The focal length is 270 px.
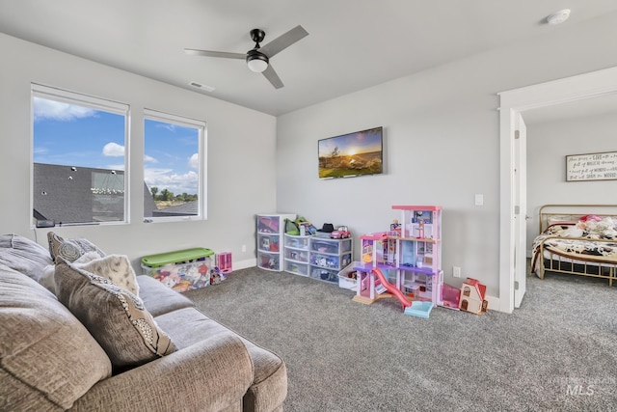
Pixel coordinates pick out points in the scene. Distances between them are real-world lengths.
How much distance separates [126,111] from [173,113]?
1.74 ft

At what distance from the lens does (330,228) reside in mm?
3873

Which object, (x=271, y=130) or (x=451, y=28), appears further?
(x=271, y=130)

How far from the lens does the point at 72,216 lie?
3010mm

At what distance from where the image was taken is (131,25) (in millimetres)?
2354

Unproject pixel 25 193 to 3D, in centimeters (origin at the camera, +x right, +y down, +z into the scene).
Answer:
(-280, -12, 265)

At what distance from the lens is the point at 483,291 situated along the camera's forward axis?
2.70 meters

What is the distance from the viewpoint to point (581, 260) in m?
3.58

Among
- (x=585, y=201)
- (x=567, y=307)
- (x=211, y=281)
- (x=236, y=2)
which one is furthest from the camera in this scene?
(x=585, y=201)

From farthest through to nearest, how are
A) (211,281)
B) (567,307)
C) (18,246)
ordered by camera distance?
(211,281) → (567,307) → (18,246)

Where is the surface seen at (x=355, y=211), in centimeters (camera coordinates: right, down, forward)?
(67, 8, 385)

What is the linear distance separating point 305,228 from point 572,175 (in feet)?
15.4

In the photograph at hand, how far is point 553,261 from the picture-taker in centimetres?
386

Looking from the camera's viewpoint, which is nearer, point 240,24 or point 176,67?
point 240,24

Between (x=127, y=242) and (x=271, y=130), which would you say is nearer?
(x=127, y=242)

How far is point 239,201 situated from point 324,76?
228cm

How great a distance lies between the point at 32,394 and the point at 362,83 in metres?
3.80

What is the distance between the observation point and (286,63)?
2996 mm

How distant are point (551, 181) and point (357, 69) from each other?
14.0 ft

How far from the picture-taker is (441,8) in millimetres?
2162

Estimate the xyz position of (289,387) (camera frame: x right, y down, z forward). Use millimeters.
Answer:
(-113, 1093, 1613)

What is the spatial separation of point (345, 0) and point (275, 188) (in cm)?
323

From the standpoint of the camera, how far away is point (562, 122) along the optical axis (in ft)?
15.3
